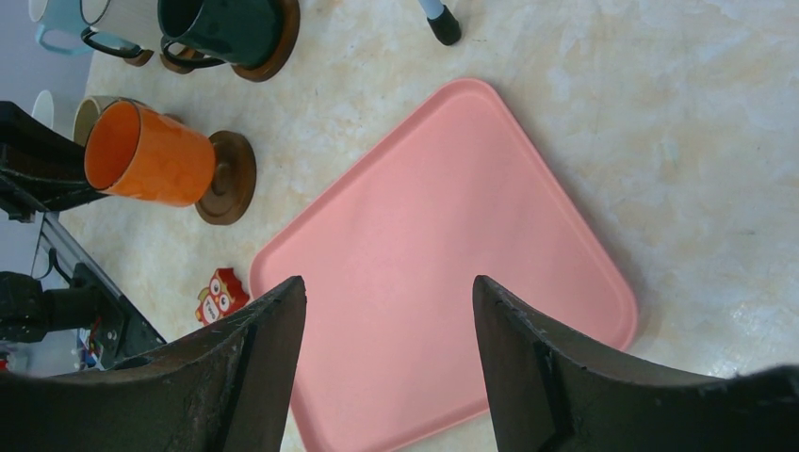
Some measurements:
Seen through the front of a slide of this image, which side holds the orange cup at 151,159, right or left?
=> left
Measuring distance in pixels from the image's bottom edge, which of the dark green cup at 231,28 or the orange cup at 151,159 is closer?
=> the orange cup
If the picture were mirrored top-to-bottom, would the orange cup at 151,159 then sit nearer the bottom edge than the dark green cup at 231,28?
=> no
